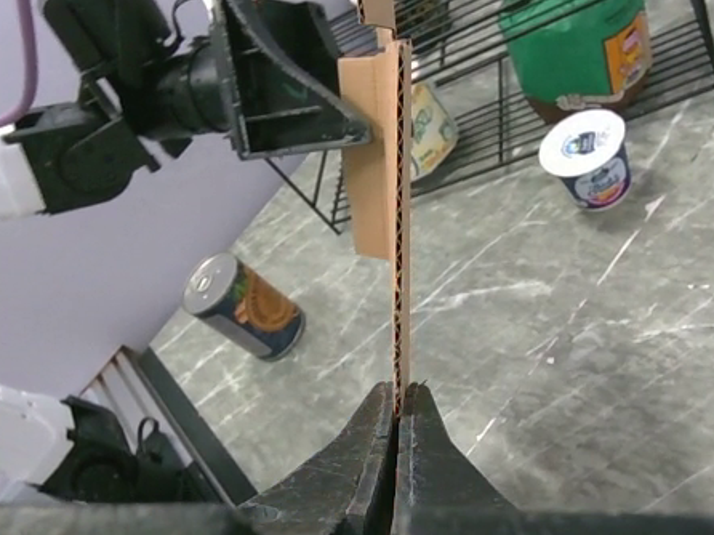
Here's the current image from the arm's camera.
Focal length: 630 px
[request] Judging by the image, how wide do you think the yogurt cup located at (583, 154) is? Roughly is fine. Tell me briefly.
[reply] Probably around 8cm.
[request] Can you tell how far the yogurt cup located at (583, 154) is from the camera? Roughly is fine. Tell me briefly.
[reply] Around 52cm.
